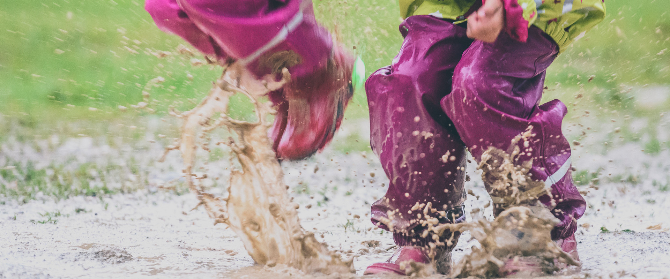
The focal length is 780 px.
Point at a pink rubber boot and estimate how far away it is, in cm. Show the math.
Location: (417, 254)
Edges: (365, 269), (455, 244)
Size in the image = sqrt((455 - 365)^2 + (269 - 244)^2) = 93 px
True size ≈ 12.1 cm
Depth = focal length * true size / size in the image = 780 * 12.1 / 93 = 101.5 cm
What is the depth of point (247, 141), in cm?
105.7
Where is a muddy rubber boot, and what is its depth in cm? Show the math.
Location: (313, 107)
Edges: (283, 157), (347, 54)
Size in the image = sqrt((347 - 283)^2 + (157 - 54)^2) = 121 px
True size ≈ 19.7 cm
Depth = focal length * true size / size in the image = 780 * 19.7 / 121 = 127.0 cm
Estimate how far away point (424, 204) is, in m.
1.000
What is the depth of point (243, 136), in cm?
105.5
